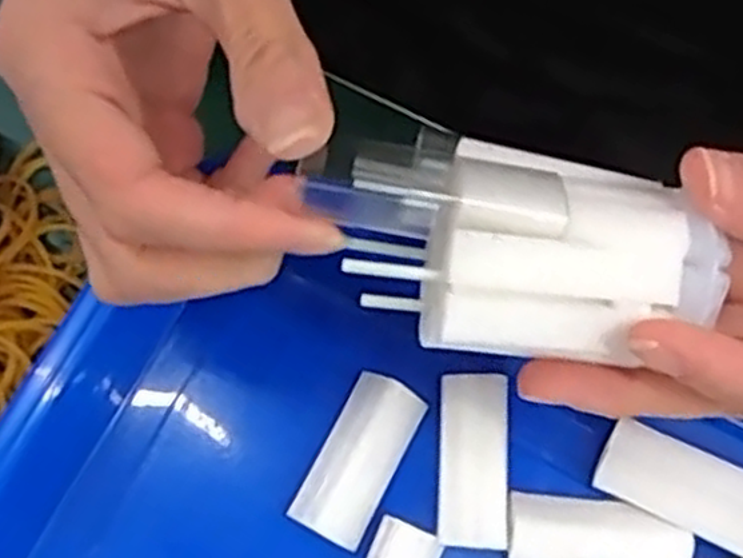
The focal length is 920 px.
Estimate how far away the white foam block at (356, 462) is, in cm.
25.2
